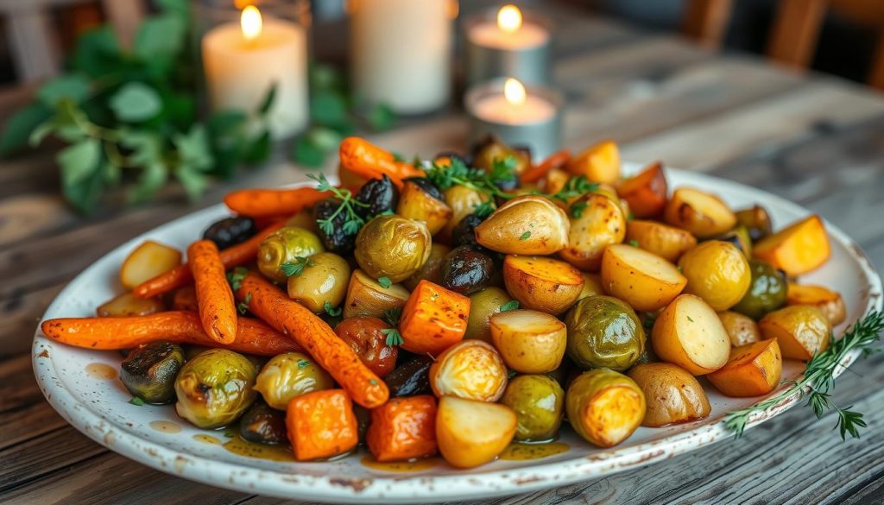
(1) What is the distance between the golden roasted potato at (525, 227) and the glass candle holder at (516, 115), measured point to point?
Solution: 32.2 centimeters
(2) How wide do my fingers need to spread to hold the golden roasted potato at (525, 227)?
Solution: 2.6 centimeters
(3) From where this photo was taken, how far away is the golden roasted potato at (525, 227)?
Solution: 60.0 centimeters
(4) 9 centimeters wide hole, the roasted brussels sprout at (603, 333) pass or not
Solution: yep
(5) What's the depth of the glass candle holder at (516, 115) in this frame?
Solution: 91.1 centimeters
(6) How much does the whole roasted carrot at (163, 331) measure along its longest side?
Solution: 11.8 centimeters
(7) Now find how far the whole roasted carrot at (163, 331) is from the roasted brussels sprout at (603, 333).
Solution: 19.8 centimeters
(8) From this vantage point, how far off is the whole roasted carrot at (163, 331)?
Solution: 61.1 centimeters
